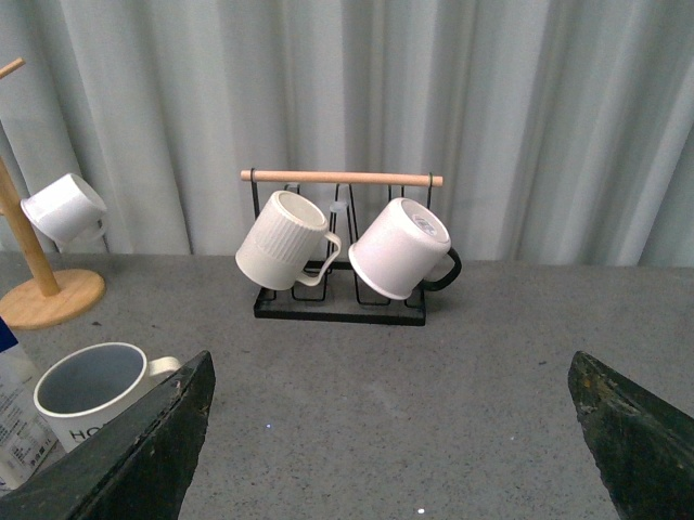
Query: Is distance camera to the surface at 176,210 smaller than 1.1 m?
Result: Yes
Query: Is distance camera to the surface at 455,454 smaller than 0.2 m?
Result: No
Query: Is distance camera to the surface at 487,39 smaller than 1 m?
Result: Yes
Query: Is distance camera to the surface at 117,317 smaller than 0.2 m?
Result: No
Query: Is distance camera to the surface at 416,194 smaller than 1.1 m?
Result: Yes
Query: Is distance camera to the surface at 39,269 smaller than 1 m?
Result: Yes
